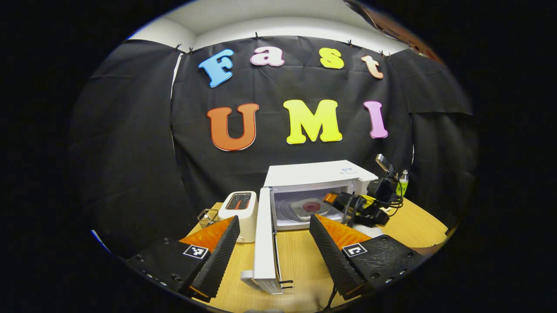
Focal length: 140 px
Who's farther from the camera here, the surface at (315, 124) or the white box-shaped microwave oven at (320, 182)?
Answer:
the surface at (315, 124)
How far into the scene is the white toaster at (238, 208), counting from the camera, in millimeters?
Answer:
411 mm
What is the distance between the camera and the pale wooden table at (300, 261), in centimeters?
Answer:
31.3 cm
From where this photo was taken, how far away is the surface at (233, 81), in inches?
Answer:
26.9 in
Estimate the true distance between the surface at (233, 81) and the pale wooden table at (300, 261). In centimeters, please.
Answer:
101.5 cm
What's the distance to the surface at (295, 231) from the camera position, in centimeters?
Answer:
46.8 cm
